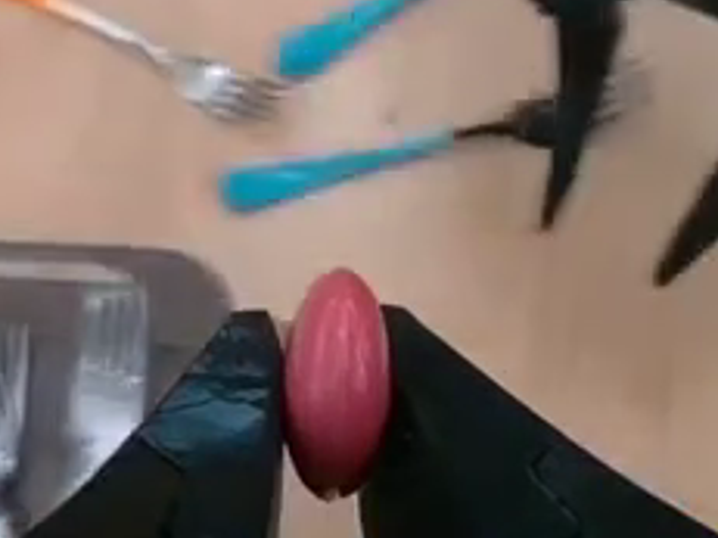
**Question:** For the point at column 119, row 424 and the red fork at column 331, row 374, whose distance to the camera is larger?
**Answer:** That's the point at column 119, row 424.

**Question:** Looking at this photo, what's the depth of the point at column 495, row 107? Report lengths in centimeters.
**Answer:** Estimated at 41.5 centimetres.

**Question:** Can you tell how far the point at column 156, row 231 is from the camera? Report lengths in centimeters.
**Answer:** Maybe 40.4 centimetres.

